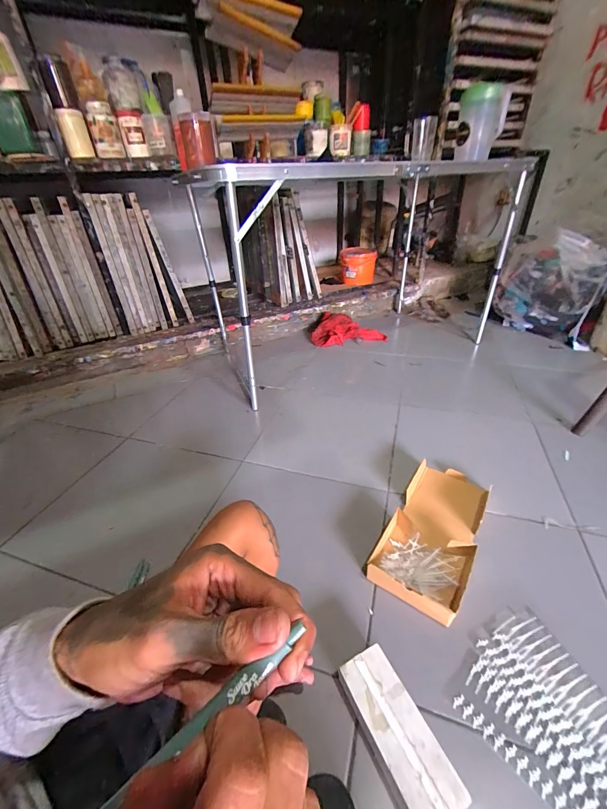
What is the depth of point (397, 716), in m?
0.42
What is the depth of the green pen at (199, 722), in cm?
14.7
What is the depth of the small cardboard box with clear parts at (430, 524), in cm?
70.4
